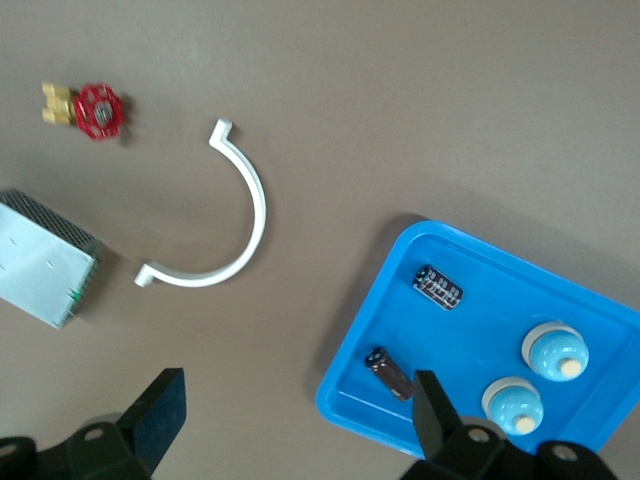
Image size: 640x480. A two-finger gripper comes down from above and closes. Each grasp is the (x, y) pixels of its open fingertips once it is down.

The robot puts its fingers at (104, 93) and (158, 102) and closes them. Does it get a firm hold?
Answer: No

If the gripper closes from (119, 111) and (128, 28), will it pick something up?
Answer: No

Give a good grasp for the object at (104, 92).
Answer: [[99, 157], [111, 67]]

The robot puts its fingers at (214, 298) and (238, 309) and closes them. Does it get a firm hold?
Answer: No

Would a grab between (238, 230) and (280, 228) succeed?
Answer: Yes

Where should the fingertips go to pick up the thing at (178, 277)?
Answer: [[240, 237], [266, 252]]

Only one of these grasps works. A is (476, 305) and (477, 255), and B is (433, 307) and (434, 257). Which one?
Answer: B

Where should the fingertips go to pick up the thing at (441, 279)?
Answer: [[420, 300], [450, 265]]

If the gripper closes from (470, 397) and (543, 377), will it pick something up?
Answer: No

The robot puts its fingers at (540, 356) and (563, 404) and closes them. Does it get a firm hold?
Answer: No

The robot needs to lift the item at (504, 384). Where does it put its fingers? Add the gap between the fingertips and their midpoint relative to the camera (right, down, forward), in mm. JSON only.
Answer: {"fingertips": [[476, 407], [544, 395]], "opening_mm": 79, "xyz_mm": [218, 184, 449]}

